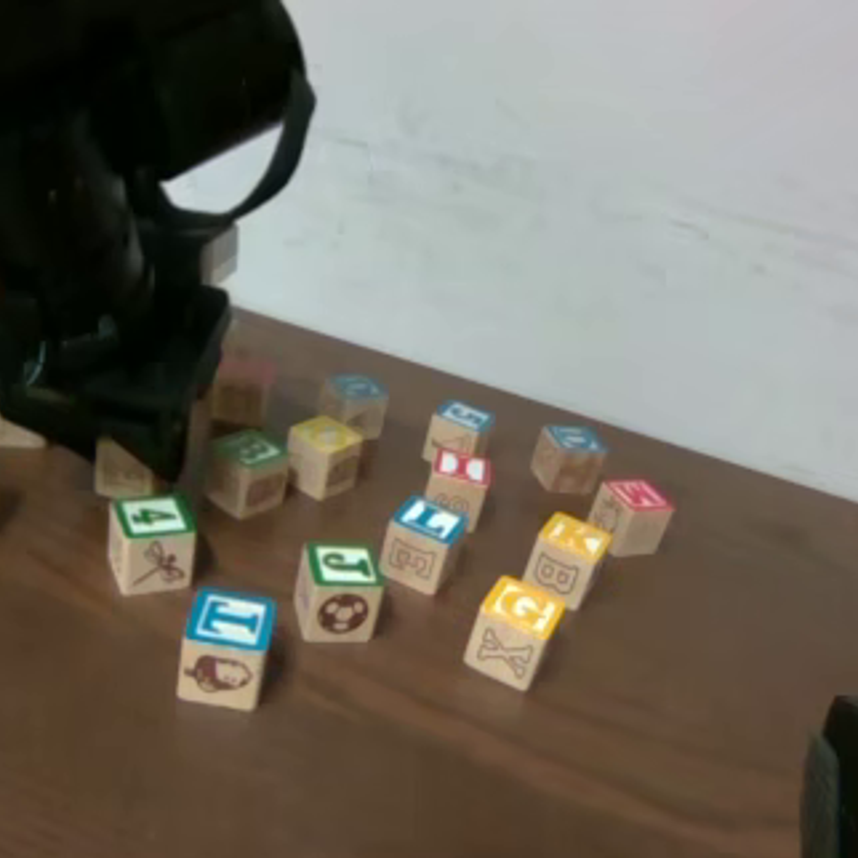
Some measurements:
Which of the blue-edged cube at pixel (227, 630) or the yellow-faced cube at pixel (518, 616) would a right-to-left scan of the image pass over second?
a. the yellow-faced cube
b. the blue-edged cube
Answer:
b. the blue-edged cube
If I drag the yellow-faced cube at pixel (518, 616) straight away from the blue-edged cube at pixel (227, 630), which way does it move in the image, right or left?
a. right
b. left
Answer:
a. right
